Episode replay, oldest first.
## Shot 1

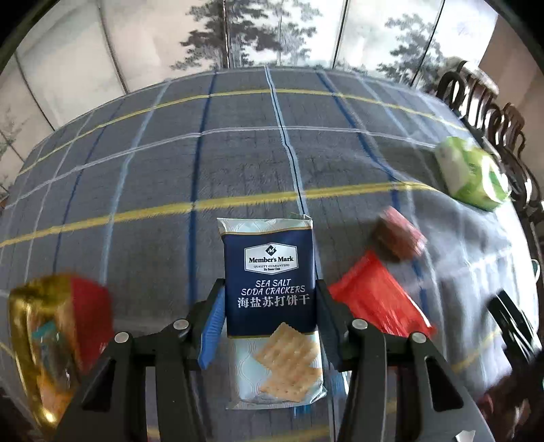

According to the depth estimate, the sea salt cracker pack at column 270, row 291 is 10.9 cm from the camera.
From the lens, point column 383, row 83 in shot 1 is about 36.0 cm away.
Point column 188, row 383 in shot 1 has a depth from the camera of 4.8 cm.
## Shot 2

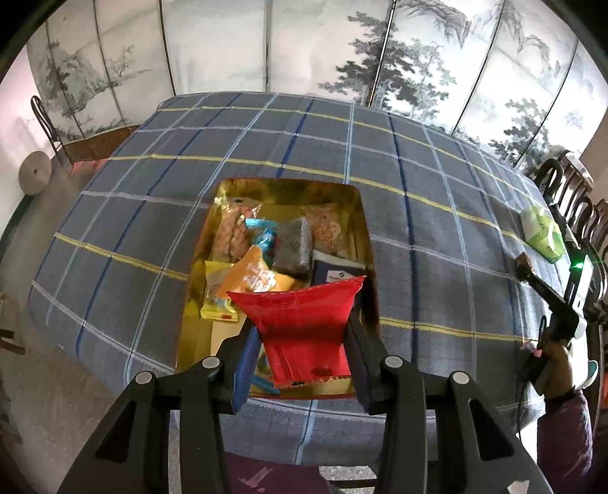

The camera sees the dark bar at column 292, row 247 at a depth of 24.7 cm.
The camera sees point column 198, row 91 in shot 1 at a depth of 29.3 cm.
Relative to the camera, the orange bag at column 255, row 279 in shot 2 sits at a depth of 21.5 cm.
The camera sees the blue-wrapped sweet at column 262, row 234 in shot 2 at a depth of 26.1 cm.
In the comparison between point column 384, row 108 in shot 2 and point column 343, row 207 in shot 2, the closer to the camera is point column 343, row 207 in shot 2.
